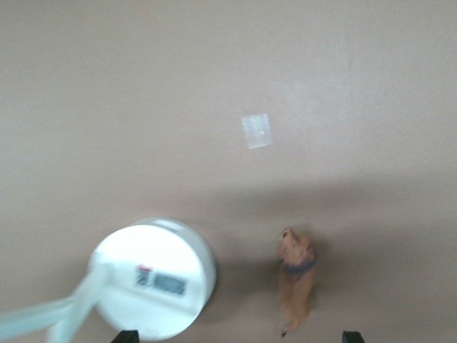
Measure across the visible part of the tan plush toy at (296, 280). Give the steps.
Physical size ≈ 2.8 cm
Endpoints: (280, 282), (313, 280)
Size in the image = √((313 − 280)² + (282 − 280)²) = 33 px
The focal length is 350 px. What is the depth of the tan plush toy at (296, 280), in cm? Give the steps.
Distance = focal length × physical size / size in the image = 350 × 2.8 / 33 = 29.7 cm
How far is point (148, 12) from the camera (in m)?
0.318
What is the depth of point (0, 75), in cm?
34.6
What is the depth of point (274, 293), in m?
0.357
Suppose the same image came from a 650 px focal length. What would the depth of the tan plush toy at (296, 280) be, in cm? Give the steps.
Distance = focal length × physical size / size in the image = 650 × 2.8 / 33 = 55.2 cm
